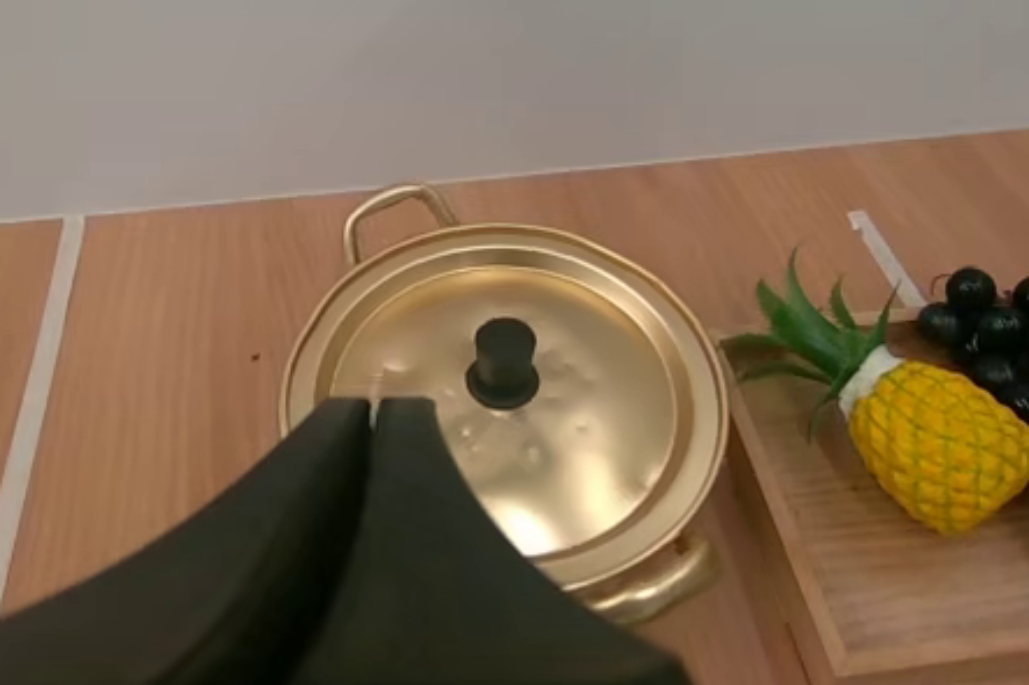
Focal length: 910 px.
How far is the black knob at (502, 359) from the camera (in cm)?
34.4
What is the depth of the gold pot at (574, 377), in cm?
36.1
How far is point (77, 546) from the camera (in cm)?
37.4
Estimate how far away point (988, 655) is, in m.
0.322
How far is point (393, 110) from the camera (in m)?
0.499
